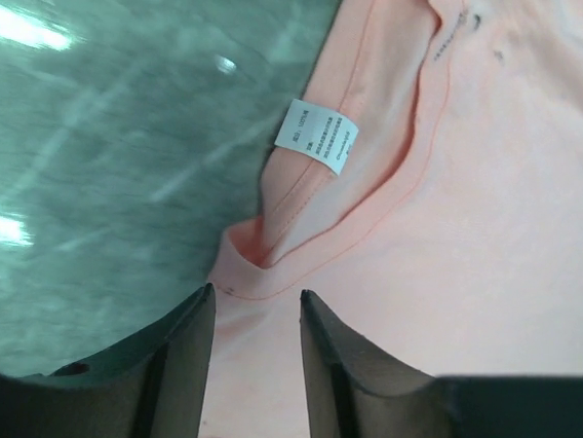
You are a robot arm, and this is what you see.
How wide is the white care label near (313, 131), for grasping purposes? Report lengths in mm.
23 mm
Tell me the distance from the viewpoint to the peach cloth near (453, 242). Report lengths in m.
0.265 m
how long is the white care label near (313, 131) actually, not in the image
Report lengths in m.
0.035 m
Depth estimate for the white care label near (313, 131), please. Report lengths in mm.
187 mm
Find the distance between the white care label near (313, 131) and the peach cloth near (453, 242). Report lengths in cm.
13.7 cm
